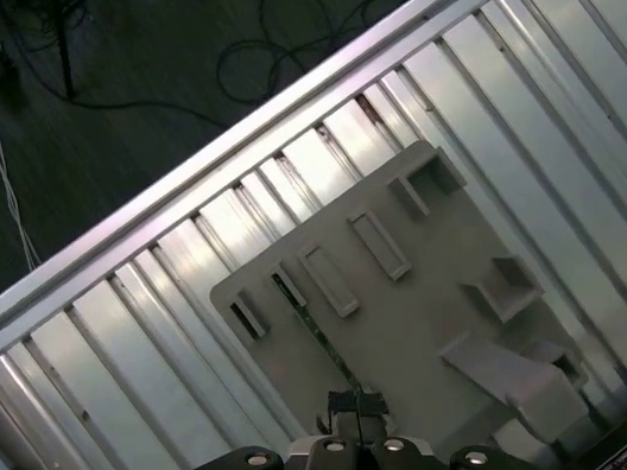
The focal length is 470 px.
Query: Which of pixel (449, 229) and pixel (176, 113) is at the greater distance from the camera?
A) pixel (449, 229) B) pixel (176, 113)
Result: B
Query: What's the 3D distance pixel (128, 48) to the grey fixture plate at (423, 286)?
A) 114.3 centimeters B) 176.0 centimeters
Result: A
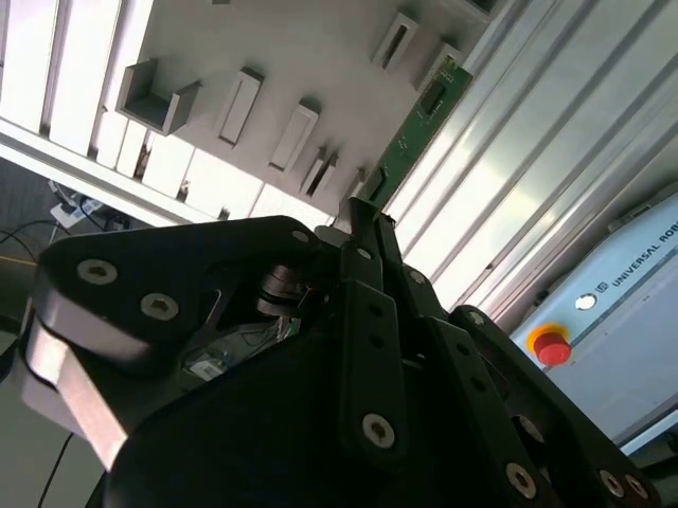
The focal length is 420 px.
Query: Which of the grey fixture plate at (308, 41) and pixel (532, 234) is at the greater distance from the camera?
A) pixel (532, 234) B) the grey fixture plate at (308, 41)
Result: A
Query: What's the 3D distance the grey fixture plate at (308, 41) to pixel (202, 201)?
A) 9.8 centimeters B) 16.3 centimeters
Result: B
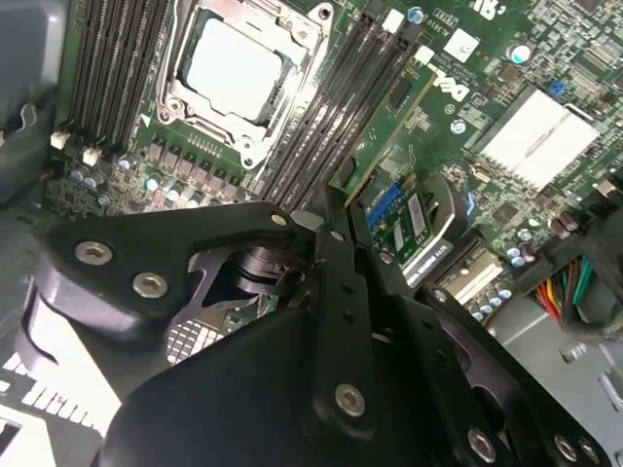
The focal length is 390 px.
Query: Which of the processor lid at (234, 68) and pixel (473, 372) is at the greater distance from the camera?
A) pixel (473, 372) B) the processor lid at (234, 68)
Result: B
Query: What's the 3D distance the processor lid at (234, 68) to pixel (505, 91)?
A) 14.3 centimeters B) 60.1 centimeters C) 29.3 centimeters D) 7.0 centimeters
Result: A
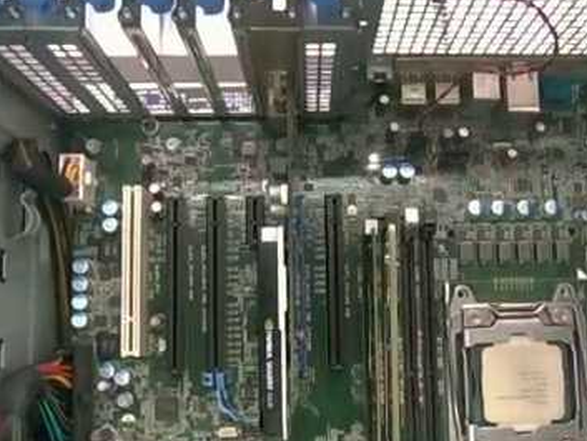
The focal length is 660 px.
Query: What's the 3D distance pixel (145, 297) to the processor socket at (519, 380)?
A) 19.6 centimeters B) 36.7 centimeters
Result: A
